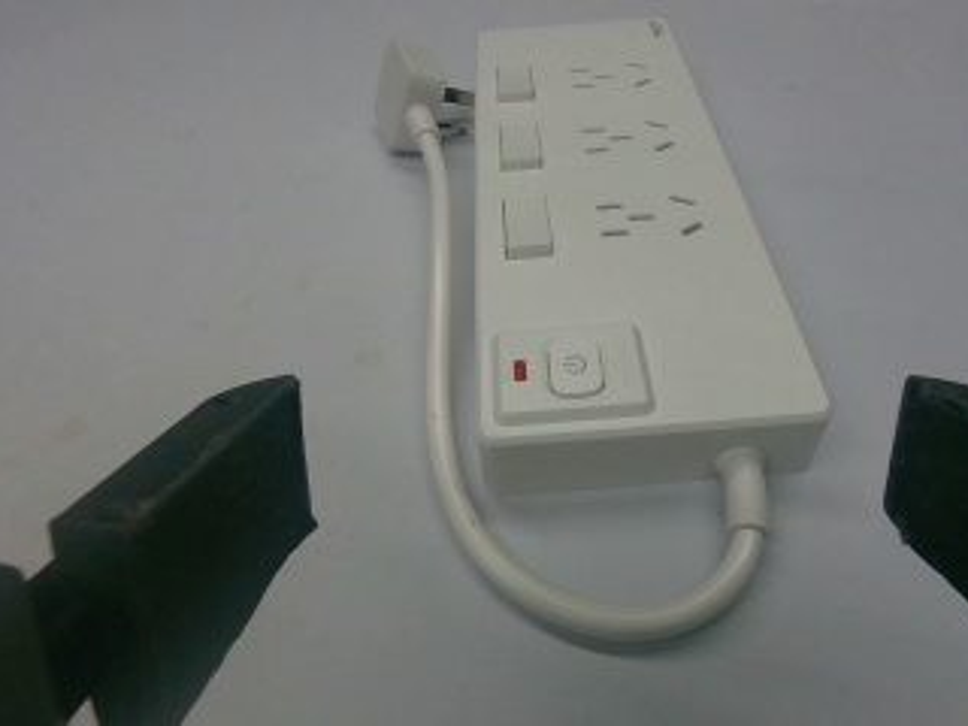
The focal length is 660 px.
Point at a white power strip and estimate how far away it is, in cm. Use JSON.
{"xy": [648, 370], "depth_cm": 16.2}
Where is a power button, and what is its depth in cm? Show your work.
Location: (576, 379)
Opposite edges: (549, 367), (600, 367)
Apparent size = 600 - 549 = 51 px
Actual size ≈ 1.3 cm
Depth = focal length * actual size / apparent size = 660 * 1.3 / 51 = 16.8 cm
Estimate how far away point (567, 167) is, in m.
0.218
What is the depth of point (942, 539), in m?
0.084
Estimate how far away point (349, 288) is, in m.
0.223
